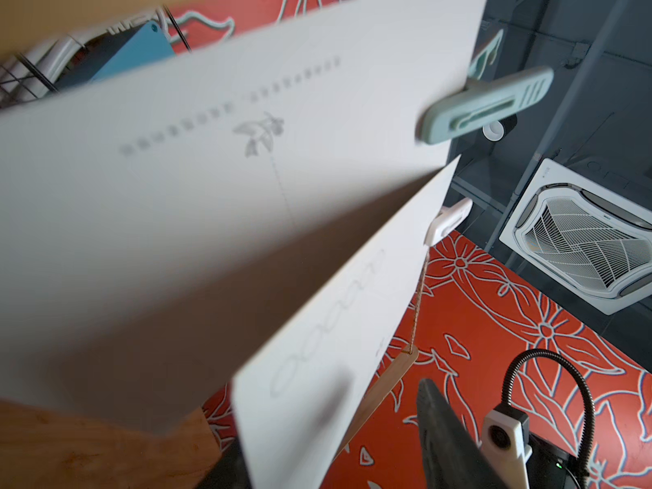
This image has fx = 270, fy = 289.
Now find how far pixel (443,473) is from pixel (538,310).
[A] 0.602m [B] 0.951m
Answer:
B
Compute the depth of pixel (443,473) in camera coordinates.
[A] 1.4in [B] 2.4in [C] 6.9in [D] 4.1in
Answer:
B
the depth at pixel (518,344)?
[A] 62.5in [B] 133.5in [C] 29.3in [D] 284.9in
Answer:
C
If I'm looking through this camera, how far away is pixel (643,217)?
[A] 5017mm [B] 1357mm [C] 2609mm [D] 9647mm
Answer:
B
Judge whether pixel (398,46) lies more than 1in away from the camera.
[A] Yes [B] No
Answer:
A
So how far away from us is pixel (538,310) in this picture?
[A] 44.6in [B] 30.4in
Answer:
B
